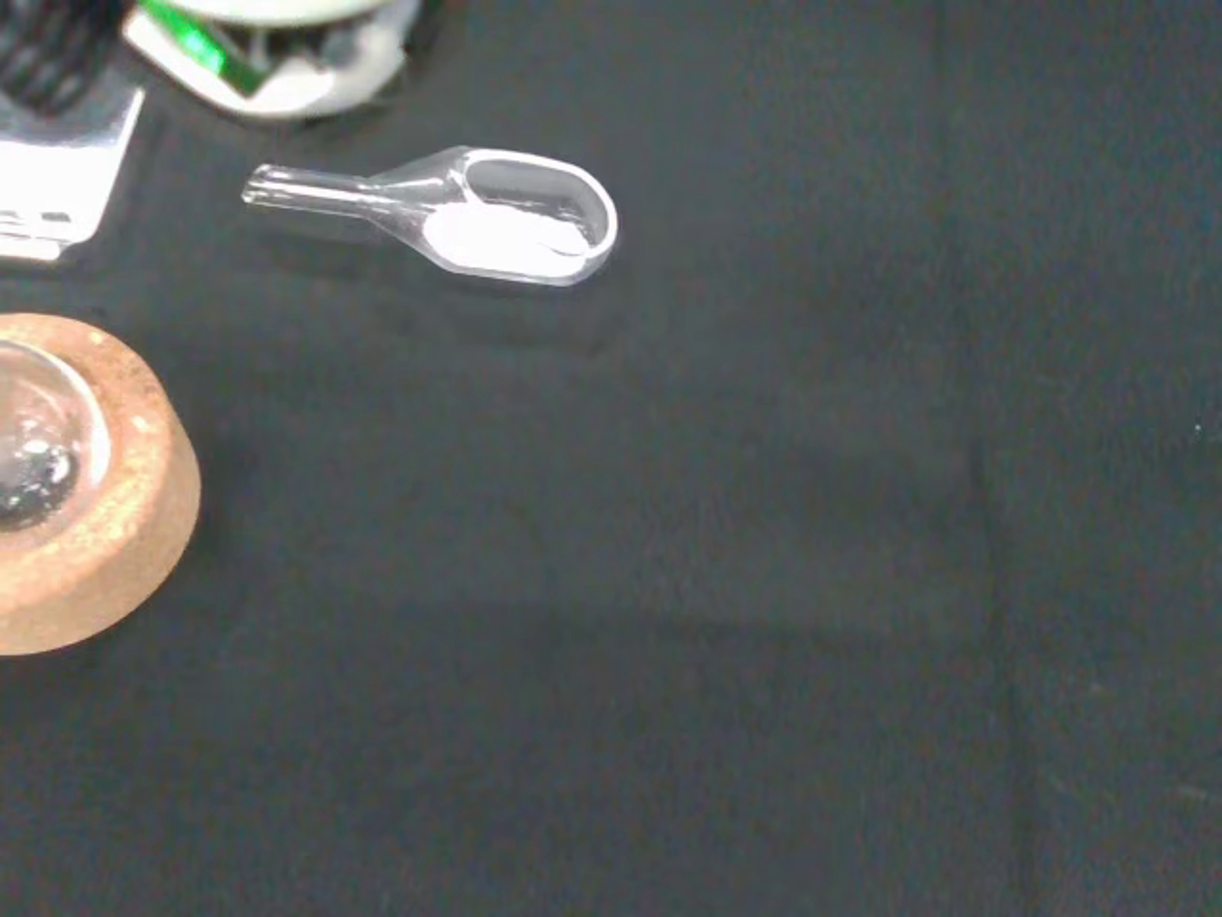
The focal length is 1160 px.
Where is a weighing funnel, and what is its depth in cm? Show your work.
Pixel: (489, 211)
Edge pixels: (252, 174), (617, 234)
Apparent span = √((617 - 252)² + (234 - 174)²) = 370 px
Real span ≈ 11.2 cm
Depth = focal length × real span / apparent span = 1160 × 11.2 / 370 = 35.1 cm
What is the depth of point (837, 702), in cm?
29.3
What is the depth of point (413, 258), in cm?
34.3
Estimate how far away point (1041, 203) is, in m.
0.37
